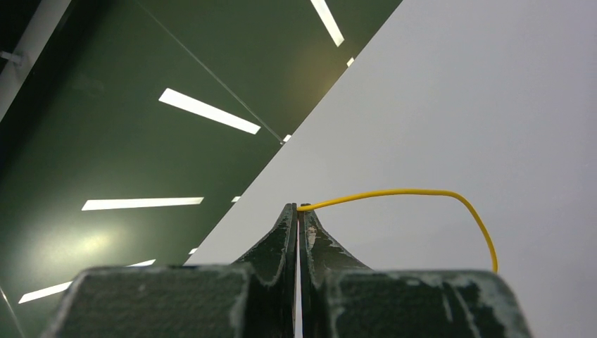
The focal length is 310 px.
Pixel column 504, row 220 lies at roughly 48.2 centimetres from the camera.
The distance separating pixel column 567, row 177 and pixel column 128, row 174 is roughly 115.2 centimetres.
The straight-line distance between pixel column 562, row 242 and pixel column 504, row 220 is 8.0 centimetres.
